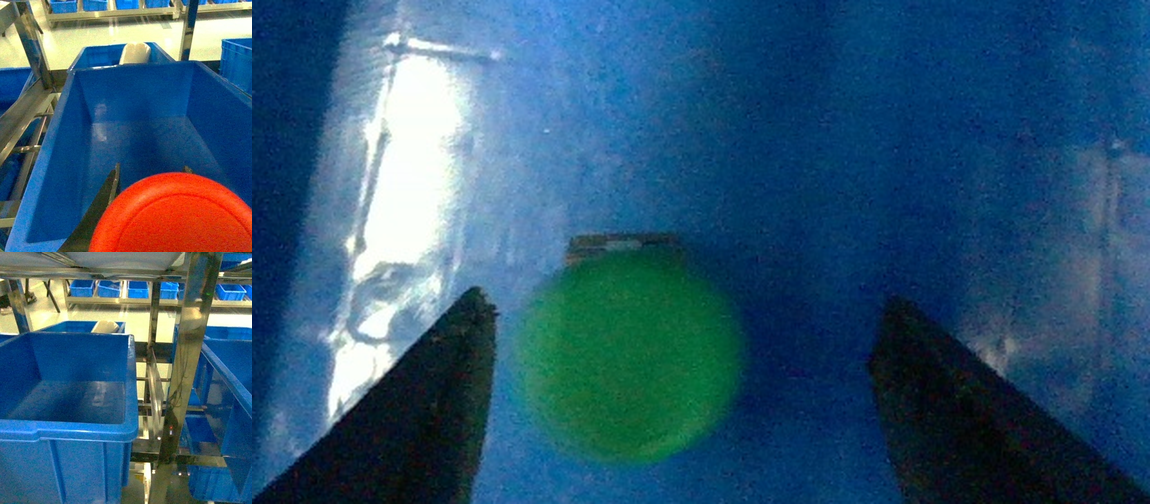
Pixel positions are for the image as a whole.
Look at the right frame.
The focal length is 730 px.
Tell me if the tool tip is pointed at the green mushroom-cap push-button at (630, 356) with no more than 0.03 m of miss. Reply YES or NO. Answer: YES
